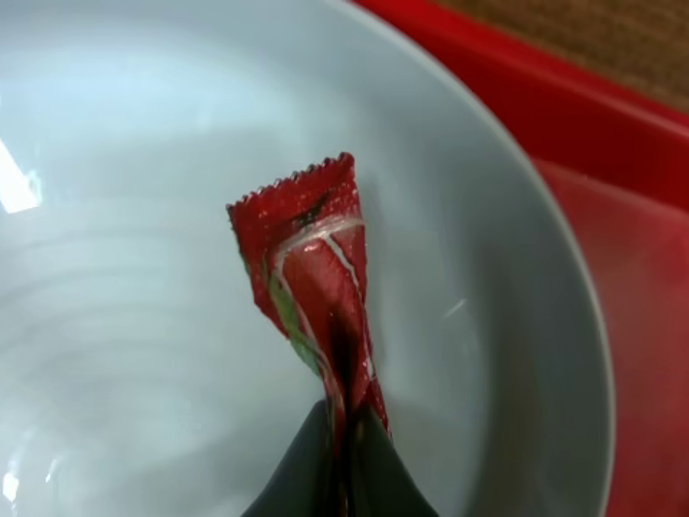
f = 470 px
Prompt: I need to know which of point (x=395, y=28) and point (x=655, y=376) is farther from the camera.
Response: Point (x=655, y=376).

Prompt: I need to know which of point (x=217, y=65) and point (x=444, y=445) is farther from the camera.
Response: Point (x=444, y=445).

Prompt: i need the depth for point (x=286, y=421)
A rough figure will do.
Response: Around 10 cm.

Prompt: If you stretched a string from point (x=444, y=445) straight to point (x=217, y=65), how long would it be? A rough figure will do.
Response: Around 9 cm.

